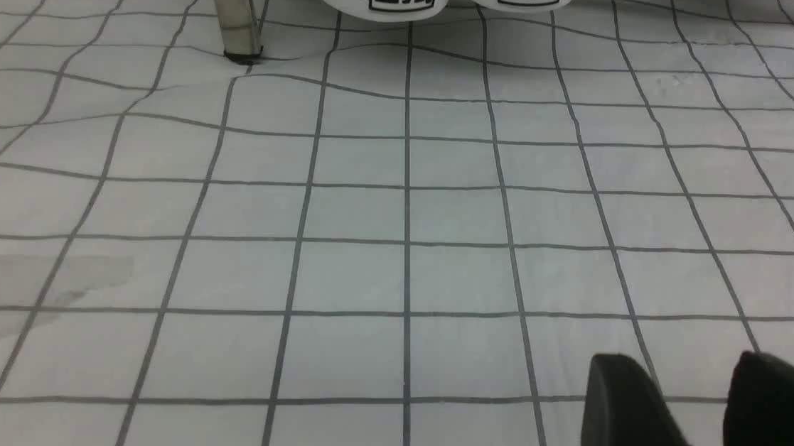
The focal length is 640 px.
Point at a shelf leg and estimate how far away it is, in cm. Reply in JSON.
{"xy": [237, 17], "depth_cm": 36.5}
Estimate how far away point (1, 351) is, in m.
0.238
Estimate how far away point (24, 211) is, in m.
0.287
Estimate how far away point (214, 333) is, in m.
0.249
